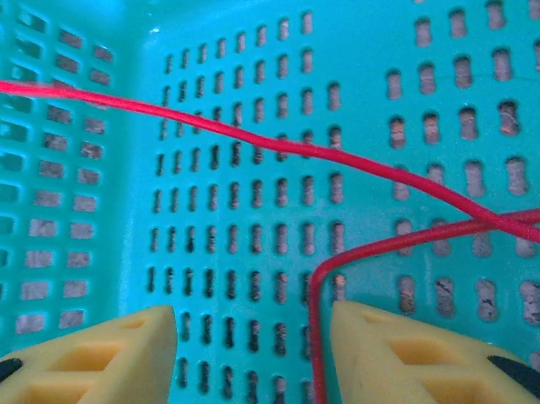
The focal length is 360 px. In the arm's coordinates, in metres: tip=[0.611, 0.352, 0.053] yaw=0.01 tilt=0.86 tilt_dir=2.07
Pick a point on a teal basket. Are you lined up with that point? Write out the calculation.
Teal basket: pixel (99, 215)
Where the gripper would land, going straight down: (279, 316)
Offset right in the picture ~ -0.073 m
Offset up in the picture ~ 0.039 m
Picture right, in the arm's axes = (cos(yaw), sin(yaw)) = (cos(0.01), sin(0.01)) = (1.000, 0.010)
Picture up, in the arm's axes = (-sin(yaw), cos(yaw)) = (-0.010, 1.000)
Move = offset right * picture right + offset up * picture up = -0.073 * (1.000, 0.010) + 0.039 * (-0.010, 1.000) = (-0.073, 0.038) m
New position = tip + move = (0.611, 0.352) + (-0.073, 0.038) = (0.538, 0.390) m
Distance to move = sqrt((-0.073)**2 + 0.038**2) = 0.082 m
Lined up (within 0.02 m)? 0.082 >= 0.02, so no
